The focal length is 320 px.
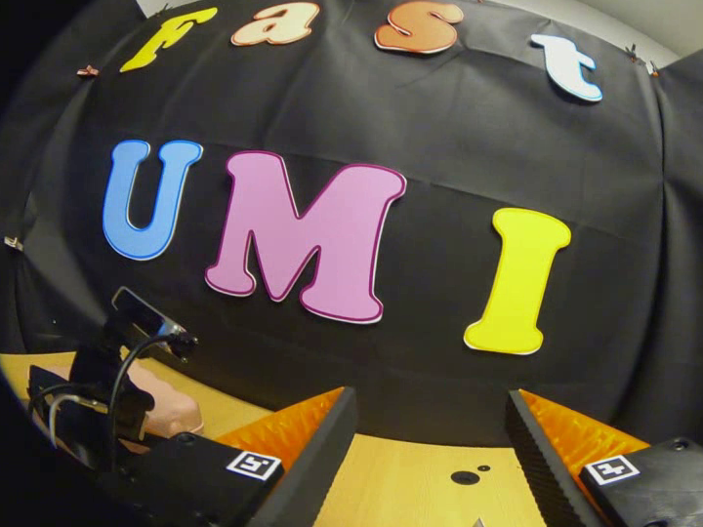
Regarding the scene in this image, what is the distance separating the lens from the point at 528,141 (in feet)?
1.620

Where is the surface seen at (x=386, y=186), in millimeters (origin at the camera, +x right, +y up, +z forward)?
(57, 151, 527)

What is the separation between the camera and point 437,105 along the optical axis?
0.521 m

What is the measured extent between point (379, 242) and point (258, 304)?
10.62 inches

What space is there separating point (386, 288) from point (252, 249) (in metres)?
0.264

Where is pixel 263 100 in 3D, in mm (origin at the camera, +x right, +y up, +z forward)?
(-214, 383, 567)

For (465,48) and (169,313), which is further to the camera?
(169,313)

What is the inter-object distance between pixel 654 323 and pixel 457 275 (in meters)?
0.493

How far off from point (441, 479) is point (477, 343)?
33.0cm

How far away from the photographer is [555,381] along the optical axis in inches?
19.45

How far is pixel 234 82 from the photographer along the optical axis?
57.2cm

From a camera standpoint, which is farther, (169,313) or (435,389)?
(169,313)

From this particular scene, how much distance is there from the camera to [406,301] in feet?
1.747

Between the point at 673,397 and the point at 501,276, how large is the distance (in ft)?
1.702

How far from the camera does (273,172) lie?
558mm

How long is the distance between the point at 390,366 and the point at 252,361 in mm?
294

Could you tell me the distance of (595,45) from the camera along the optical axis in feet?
1.577

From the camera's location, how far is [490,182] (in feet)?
1.653

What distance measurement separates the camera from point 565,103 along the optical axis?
478 millimetres

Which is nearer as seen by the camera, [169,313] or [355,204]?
[355,204]

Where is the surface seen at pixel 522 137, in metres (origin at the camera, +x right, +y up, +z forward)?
(0.321, 0.286, 0.496)
